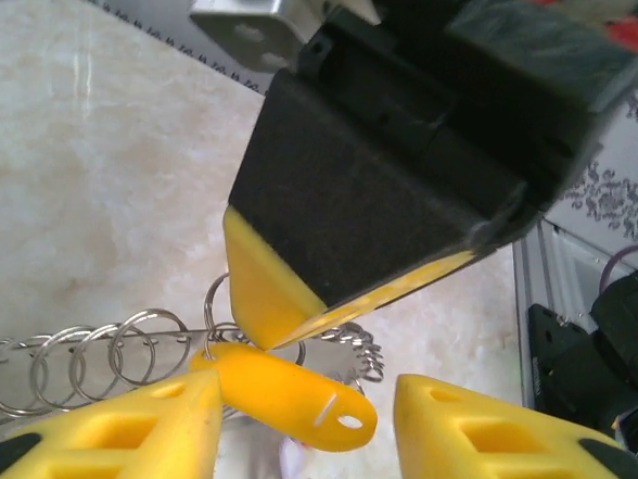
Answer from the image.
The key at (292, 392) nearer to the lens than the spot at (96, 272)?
Yes.
